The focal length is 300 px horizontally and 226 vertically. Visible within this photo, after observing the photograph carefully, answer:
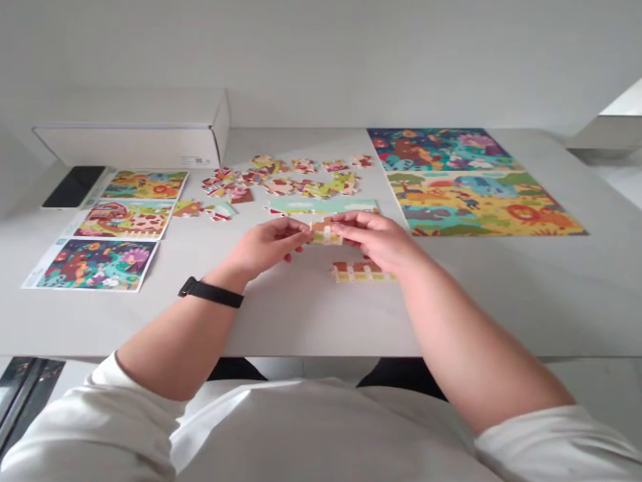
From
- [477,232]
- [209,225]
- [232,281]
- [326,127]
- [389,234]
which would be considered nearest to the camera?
[232,281]

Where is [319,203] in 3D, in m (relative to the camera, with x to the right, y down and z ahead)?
(-0.008, -0.099, 0.599)

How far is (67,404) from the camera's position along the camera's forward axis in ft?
0.85

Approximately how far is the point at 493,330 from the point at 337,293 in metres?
0.20

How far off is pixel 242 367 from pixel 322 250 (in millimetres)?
372

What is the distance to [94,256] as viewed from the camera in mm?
453

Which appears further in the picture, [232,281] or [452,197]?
[452,197]

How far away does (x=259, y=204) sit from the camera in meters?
0.58

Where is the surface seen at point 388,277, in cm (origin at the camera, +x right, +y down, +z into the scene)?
(10.2, 7.6, 50.7)

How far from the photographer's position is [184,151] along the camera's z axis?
26.05 inches

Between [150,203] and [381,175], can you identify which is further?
[381,175]

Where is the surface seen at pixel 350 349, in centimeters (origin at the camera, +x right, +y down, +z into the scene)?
(3.5, 19.1, 42.6)

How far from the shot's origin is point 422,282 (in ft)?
1.34

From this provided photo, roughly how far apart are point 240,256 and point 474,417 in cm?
35.0

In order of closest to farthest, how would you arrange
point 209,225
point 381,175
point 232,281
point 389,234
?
point 232,281 → point 389,234 → point 209,225 → point 381,175

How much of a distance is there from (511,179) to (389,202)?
0.31m

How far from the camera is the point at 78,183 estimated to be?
620 mm

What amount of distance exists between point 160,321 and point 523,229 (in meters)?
0.64

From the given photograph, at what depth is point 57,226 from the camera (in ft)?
1.59

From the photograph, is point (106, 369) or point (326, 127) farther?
point (326, 127)

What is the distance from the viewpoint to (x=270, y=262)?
41.0 centimetres

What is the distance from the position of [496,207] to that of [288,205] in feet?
1.35

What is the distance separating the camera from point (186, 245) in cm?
49.3
